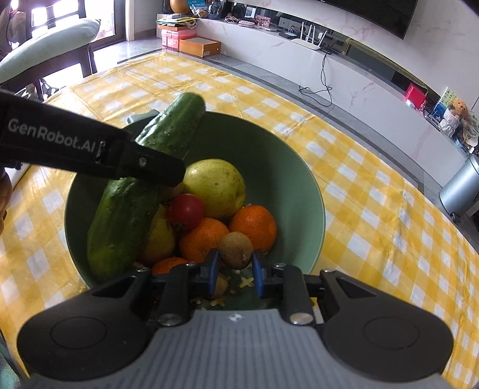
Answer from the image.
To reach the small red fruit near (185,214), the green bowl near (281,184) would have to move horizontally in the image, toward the left.
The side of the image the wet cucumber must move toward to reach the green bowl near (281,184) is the right.
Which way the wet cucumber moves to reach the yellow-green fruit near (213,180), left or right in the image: right.
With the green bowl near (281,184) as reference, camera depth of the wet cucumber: closer.
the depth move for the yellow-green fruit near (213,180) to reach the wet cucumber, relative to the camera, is closer
